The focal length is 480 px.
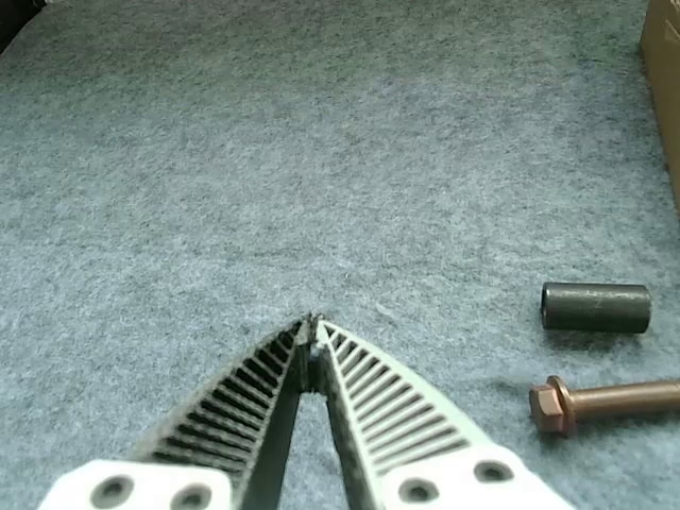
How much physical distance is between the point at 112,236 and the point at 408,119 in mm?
183

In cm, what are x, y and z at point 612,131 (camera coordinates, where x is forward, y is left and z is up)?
(23.7, -13.4, 6.1)

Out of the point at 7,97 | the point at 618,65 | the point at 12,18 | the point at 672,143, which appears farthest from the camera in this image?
the point at 12,18

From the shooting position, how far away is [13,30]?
475mm

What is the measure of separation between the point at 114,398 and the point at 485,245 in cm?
18.0

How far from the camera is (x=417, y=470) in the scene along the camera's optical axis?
0.08 metres

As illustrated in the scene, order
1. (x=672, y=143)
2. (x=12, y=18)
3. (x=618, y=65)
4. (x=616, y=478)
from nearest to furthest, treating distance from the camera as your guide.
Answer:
(x=616, y=478), (x=672, y=143), (x=618, y=65), (x=12, y=18)

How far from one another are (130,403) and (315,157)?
0.16 m

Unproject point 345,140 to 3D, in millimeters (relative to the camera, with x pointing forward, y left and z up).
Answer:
(278, -4, 66)

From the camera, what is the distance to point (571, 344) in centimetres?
18.3

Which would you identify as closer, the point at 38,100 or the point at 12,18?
the point at 38,100

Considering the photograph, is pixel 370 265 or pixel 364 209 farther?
pixel 364 209

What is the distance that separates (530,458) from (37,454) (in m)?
0.20

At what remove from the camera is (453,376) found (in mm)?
186

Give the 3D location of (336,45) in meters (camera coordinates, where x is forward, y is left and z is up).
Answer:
(0.336, 0.002, 0.146)

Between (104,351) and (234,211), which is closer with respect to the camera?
(104,351)

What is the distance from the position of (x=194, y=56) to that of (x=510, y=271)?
0.29 metres

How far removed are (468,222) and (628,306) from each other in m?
0.08

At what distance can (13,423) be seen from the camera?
220 millimetres

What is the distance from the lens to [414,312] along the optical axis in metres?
0.20

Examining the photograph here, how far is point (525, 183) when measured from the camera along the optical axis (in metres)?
0.23

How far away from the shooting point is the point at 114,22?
0.44 metres

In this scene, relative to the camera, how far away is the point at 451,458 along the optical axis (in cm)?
7.9
